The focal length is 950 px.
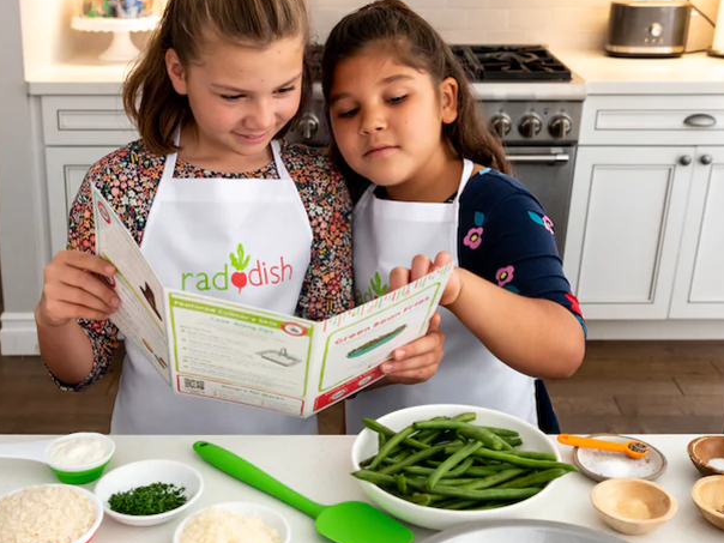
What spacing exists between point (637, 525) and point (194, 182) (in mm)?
834

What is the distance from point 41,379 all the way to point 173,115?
6.52ft

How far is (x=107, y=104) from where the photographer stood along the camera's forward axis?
3.07m

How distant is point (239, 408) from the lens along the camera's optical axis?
5.25ft

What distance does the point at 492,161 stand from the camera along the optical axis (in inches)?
63.0

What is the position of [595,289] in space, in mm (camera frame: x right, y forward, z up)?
(850, 3461, -65)

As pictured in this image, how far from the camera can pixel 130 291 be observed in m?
1.22

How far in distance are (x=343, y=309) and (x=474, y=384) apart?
25 centimetres

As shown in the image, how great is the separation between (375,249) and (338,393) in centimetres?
41

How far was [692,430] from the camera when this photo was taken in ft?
9.82

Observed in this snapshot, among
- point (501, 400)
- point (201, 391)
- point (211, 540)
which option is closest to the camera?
point (211, 540)

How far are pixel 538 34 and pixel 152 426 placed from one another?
2.59 metres

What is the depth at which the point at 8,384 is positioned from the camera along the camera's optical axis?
3.18m

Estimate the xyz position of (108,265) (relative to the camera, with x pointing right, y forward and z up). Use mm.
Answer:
(-327, 1219, 8)

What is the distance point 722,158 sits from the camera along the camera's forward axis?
3.29 metres

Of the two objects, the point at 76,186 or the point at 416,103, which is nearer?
the point at 416,103

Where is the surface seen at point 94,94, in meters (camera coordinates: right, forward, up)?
(-0.87, 3.04, 0.57)

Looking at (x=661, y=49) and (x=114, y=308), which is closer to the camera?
(x=114, y=308)

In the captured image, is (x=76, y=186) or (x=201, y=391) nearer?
(x=201, y=391)

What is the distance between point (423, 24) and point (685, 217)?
2191 millimetres

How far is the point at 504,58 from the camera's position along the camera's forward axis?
3307 millimetres

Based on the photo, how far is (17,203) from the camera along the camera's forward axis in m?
3.19

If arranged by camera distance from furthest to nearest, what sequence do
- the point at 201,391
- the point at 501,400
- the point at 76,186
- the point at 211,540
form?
1. the point at 76,186
2. the point at 501,400
3. the point at 201,391
4. the point at 211,540
